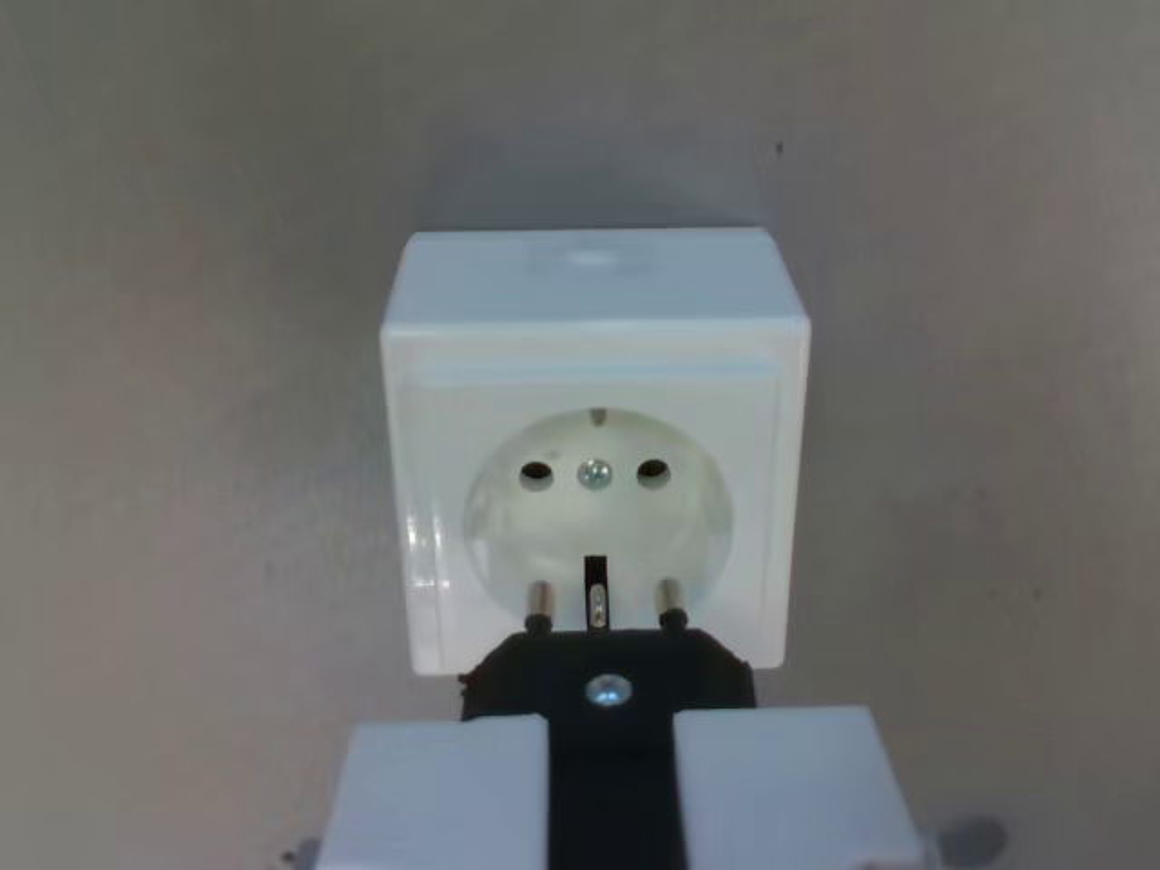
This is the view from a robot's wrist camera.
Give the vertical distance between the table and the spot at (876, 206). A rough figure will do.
It's 0 centimeters up.

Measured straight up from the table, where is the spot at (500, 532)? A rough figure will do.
Its height is 4 centimeters.

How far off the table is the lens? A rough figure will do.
It's 19 centimeters up.

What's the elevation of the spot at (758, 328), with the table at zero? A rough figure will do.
Its height is 5 centimeters.

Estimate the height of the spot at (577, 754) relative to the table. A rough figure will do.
Its height is 10 centimeters.

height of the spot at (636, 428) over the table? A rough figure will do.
Its height is 4 centimeters.

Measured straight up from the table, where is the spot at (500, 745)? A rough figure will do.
Its height is 11 centimeters.

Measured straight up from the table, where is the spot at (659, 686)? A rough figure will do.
It's 9 centimeters up.

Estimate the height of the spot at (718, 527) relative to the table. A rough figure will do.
It's 4 centimeters up.

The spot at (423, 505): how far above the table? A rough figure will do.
Its height is 5 centimeters.

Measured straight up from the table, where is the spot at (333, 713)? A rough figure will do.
Its height is 0 centimeters.

